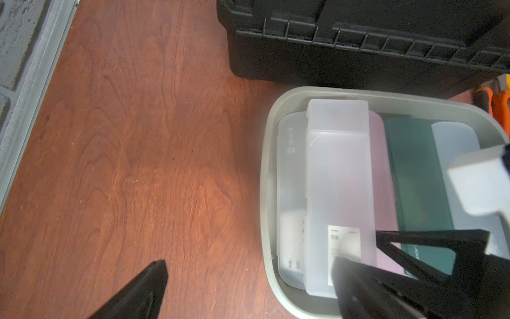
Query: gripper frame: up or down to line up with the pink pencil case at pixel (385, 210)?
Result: down
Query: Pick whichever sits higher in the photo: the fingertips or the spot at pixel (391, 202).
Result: the spot at pixel (391, 202)
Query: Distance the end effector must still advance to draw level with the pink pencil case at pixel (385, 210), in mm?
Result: roughly 118 millimeters
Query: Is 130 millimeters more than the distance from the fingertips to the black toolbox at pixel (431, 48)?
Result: no
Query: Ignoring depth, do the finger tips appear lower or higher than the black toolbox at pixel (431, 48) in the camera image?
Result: lower
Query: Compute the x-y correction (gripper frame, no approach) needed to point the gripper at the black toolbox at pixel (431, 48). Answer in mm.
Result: right: 211 millimeters / up: 108 millimeters
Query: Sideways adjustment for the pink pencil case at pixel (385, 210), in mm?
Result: right: 174 millimeters
